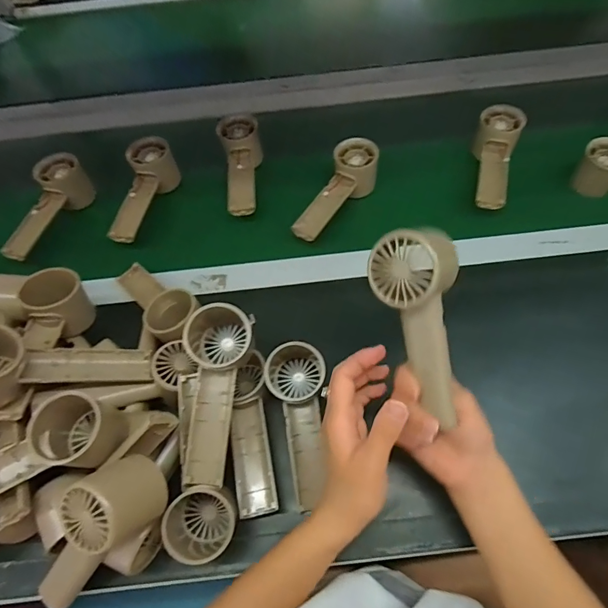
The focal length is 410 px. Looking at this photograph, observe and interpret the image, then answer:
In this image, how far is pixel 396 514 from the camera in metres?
0.37

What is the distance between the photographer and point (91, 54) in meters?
1.00

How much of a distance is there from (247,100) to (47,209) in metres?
0.37

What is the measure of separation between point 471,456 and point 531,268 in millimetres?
282

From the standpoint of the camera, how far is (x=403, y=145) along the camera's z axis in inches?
27.34

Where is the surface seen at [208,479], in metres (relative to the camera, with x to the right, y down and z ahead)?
(-0.083, 0.156, 0.355)

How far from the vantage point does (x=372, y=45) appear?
1034 mm

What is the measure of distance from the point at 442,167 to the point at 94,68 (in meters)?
0.87

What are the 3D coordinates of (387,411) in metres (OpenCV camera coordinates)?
(0.058, 0.076, 0.275)

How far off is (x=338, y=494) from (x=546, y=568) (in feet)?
0.56

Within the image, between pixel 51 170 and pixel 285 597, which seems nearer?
pixel 285 597

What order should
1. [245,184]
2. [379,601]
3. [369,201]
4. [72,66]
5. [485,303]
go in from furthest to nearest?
[72,66] > [369,201] > [245,184] > [485,303] > [379,601]

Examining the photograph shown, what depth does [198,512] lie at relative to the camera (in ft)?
1.25

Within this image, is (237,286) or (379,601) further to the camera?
(237,286)

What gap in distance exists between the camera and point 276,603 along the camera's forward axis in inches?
11.91

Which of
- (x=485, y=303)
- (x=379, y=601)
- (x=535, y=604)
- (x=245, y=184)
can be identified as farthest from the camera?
(x=245, y=184)

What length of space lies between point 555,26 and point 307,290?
3.045 feet

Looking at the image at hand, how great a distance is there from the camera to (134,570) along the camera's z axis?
0.35 meters

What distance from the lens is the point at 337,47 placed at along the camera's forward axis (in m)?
1.05

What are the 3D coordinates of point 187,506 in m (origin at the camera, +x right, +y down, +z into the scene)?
(-0.110, 0.193, 0.380)

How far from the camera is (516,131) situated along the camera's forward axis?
0.55m

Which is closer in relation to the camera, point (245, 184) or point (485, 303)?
point (485, 303)

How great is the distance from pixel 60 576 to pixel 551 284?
585mm
